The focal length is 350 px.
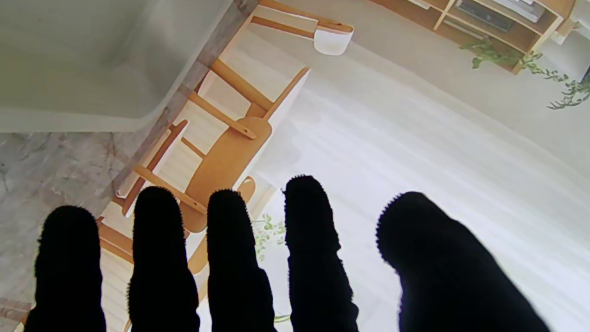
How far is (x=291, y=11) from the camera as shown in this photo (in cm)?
50.6

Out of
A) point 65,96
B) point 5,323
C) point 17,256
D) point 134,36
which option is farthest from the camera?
point 5,323

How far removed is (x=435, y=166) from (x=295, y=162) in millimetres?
172

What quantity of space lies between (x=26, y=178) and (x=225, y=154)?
0.25 metres

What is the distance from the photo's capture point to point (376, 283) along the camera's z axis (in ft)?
1.37

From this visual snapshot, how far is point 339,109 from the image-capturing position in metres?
0.47

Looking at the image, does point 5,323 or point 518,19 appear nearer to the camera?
point 5,323

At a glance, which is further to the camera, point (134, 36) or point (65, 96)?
point (134, 36)

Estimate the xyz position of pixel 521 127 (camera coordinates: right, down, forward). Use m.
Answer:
(0.276, -0.046, 0.456)

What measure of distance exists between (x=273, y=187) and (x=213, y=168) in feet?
0.28

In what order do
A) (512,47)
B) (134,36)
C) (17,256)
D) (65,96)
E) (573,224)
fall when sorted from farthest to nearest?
(512,47) → (573,224) → (17,256) → (134,36) → (65,96)

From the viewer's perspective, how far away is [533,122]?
0.46 m

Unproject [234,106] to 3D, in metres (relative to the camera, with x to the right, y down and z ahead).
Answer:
(-0.084, -0.080, 0.474)

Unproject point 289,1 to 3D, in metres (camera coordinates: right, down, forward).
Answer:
(-0.010, -0.232, 0.509)

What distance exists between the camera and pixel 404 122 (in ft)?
1.51

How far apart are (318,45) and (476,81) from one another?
0.21 meters

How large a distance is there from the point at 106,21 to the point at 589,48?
1.884ft

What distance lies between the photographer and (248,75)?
0.48 m

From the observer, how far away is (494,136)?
0.45 m

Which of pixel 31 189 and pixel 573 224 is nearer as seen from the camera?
pixel 31 189

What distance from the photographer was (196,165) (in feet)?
1.52

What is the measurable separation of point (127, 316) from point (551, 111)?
0.59 metres

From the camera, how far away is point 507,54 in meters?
0.47
